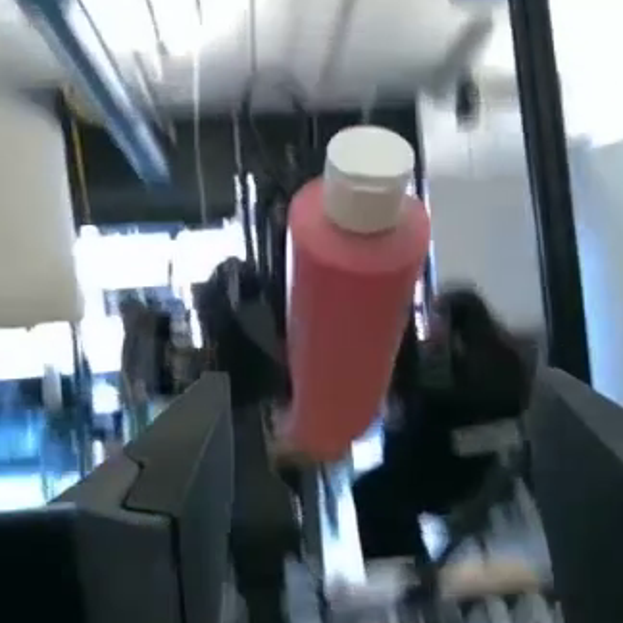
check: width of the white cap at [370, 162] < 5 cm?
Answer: Yes
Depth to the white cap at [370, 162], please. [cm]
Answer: 18.7
